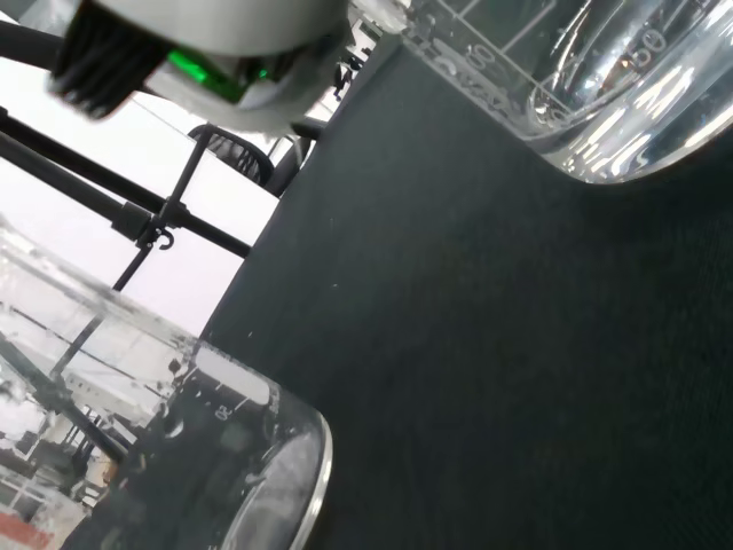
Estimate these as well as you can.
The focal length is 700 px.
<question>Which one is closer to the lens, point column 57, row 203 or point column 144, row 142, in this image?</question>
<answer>point column 57, row 203</answer>
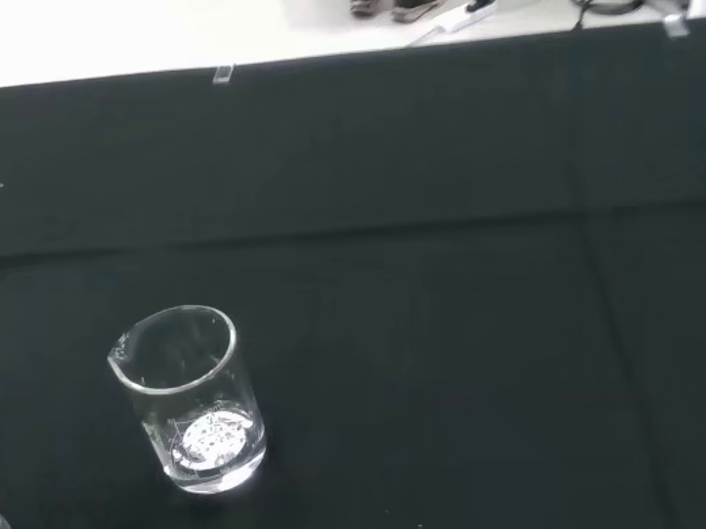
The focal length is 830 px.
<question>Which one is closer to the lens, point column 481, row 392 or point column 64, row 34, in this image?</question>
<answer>point column 481, row 392</answer>
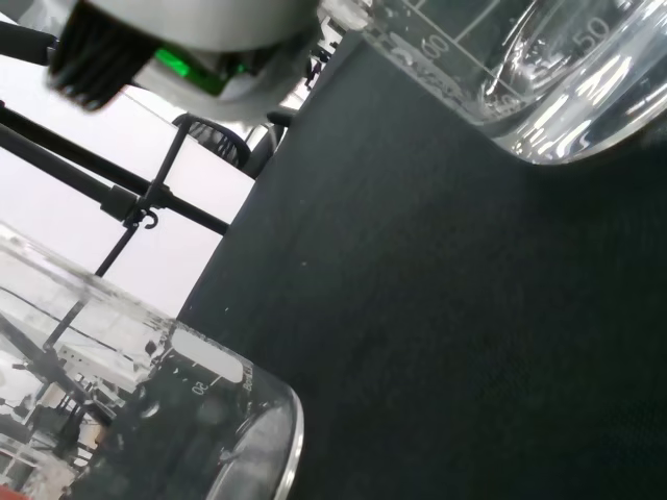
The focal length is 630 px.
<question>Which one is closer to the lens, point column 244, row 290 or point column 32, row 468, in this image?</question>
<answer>point column 32, row 468</answer>
